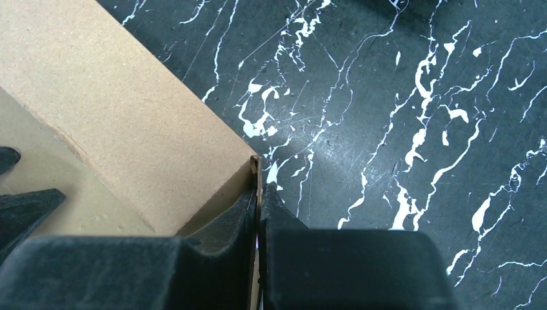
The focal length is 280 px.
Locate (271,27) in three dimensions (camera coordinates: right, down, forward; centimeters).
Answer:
(-0.2, -9.5, 20.4)

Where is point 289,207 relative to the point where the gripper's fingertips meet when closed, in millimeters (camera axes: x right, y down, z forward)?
(20, 19, 59)

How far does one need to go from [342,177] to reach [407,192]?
2.00 inches

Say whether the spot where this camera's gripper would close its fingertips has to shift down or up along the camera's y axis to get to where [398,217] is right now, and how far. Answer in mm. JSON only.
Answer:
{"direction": "down", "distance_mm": 27}

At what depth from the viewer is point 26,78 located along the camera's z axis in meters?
0.148

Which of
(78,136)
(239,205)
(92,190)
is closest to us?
(239,205)

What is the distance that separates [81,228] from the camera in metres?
0.199

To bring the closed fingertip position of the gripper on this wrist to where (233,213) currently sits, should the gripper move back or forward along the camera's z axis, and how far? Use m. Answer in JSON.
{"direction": "back", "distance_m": 0.050}

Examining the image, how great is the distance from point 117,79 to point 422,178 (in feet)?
0.697

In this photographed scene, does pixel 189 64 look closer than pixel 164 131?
No

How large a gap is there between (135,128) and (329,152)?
0.425 feet

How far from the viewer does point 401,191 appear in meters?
0.208

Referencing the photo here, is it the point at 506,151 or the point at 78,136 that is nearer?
the point at 78,136

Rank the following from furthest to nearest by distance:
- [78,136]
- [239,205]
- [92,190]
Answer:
[92,190] > [78,136] > [239,205]

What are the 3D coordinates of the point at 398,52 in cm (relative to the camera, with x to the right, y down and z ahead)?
(9.2, -7.8, 20.5)

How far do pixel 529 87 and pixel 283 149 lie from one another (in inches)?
7.45

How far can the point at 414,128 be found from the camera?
20.7cm

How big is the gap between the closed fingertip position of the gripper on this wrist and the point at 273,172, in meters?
0.059

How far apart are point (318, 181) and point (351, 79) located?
0.258 ft

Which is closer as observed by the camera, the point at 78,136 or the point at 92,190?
the point at 78,136

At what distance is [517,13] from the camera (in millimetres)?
205

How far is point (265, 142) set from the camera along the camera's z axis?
20.7 cm

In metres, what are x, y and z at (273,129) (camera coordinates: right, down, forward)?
(-0.001, -0.021, 0.206)

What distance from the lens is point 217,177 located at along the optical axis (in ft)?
0.465

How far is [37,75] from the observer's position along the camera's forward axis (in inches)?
5.86

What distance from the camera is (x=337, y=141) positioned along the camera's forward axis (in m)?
0.207

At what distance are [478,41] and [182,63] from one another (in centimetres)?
21.9
